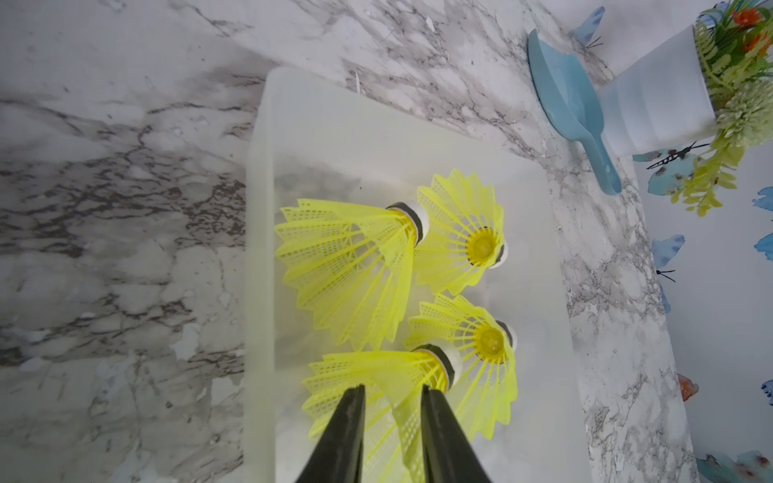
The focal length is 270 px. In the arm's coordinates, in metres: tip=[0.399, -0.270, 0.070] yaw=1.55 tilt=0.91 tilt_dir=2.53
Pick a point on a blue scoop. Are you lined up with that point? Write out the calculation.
Blue scoop: at (575, 91)
Going straight down, the gripper lands at: (379, 395)
Offset right in the picture ≈ 0.328 m
Offset up in the picture ≈ 0.306 m
Picture right, in the arm's axes = (cos(yaw), sin(yaw)) = (cos(1.55), sin(1.55)) = (0.021, 1.000)
Picture up, in the arm's axes = (-sin(yaw), cos(yaw)) = (-1.000, 0.021)
Move = offset right × picture right + offset up × picture up = 0.328 × (0.021, 1.000) + 0.306 × (-1.000, 0.021) = (-0.299, 0.334) m
Target = tip + move = (0.399, -0.270) + (-0.299, 0.334) = (0.100, 0.064) m
Distance to move = √((-0.299)² + 0.334²) = 0.448 m
Lined up (within 0.02 m)? 0.448 ≥ 0.02, so no
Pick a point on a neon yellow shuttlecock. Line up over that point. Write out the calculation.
Neon yellow shuttlecock: at (463, 247)
Going straight down, the gripper lands at: (379, 395)
Offset right in the picture ≈ 0.053 m
Offset up in the picture ≈ 0.060 m
Picture right, in the arm's axes = (cos(yaw), sin(yaw)) = (cos(1.55), sin(1.55)) = (0.021, 1.000)
Picture up, in the arm's axes = (-sin(yaw), cos(yaw)) = (-1.000, 0.021)
Move = offset right × picture right + offset up × picture up = 0.053 × (0.021, 1.000) + 0.060 × (-1.000, 0.021) = (-0.059, 0.054) m
Target = tip + move = (0.399, -0.270) + (-0.059, 0.054) = (0.340, -0.216) m
Distance to move = √((-0.059)² + 0.054²) = 0.080 m
Lined up before the move (within 0.02 m)? 0.080 ≥ 0.02, so no
